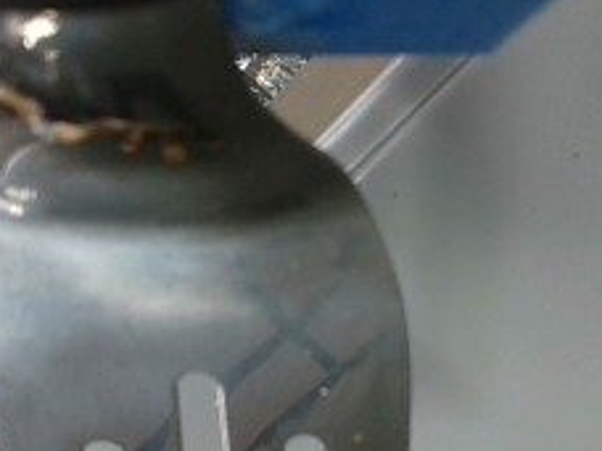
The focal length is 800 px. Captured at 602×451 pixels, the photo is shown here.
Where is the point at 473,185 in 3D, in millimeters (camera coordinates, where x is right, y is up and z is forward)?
(33, 8, 155)

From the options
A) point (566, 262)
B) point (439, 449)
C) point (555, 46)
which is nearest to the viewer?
point (555, 46)

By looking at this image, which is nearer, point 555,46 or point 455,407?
point 555,46

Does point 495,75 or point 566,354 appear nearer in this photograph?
point 495,75

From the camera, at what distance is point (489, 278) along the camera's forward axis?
0.17 m

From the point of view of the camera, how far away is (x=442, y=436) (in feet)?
0.60

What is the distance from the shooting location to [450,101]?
0.15 metres

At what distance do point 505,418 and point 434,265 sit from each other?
4.4 cm

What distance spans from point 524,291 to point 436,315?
0.02 m

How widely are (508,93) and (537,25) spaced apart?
0.01m

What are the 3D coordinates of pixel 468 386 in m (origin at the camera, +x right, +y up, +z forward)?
(0.037, -0.036, 0.177)

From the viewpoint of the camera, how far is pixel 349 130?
0.15 m

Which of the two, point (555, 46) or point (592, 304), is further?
point (592, 304)

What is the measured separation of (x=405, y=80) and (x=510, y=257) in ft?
0.14

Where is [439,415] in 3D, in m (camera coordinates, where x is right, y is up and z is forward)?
(0.031, -0.043, 0.180)

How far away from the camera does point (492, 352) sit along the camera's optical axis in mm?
173

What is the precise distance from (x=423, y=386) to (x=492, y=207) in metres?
0.04

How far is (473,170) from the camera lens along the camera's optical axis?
0.504 ft

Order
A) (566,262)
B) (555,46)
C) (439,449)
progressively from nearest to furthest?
1. (555,46)
2. (566,262)
3. (439,449)

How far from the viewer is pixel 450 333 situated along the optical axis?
0.17 meters

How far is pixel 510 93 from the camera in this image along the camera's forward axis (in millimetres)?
147

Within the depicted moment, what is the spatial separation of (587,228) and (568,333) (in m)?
0.03

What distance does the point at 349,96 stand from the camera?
149mm
